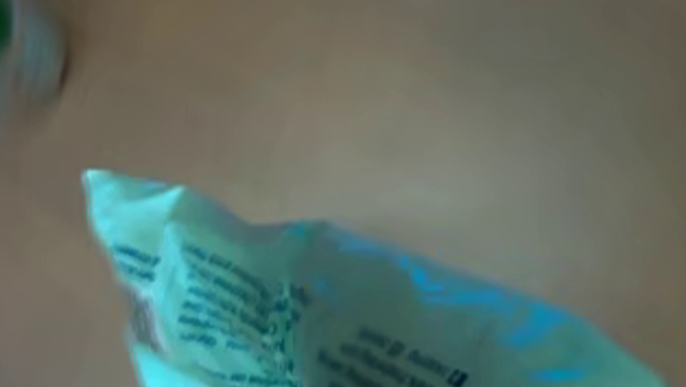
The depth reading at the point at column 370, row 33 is 38.2cm.
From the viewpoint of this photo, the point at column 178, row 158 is 37.3cm away.
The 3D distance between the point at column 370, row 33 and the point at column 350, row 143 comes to 6.0cm.
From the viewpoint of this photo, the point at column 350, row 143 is 37.3cm away.
